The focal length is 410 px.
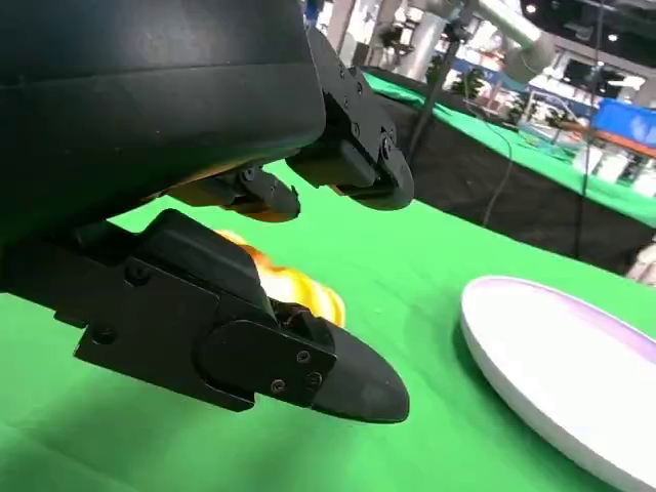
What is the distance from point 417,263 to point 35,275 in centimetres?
33.8

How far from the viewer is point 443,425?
8.11 inches

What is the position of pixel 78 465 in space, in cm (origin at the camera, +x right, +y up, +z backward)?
(-8.8, -7.5, -13.7)

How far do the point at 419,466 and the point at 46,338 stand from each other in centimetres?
17.7

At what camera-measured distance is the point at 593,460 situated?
18.5 centimetres

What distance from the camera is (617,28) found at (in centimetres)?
477.6

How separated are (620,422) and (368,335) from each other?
168 mm

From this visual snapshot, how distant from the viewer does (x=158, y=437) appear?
0.155m

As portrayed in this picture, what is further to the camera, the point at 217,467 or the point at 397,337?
the point at 397,337

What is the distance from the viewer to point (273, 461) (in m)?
0.161

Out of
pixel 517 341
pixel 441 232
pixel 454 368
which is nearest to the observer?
pixel 454 368

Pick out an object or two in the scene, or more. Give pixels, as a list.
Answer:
- roll [292,288]

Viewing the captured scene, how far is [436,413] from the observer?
212 millimetres

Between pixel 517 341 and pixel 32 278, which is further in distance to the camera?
pixel 517 341

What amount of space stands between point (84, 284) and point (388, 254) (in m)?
0.323

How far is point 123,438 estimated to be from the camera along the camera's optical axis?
0.151m

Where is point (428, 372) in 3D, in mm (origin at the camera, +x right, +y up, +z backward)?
(57, -75, -241)

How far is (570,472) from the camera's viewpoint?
0.203m
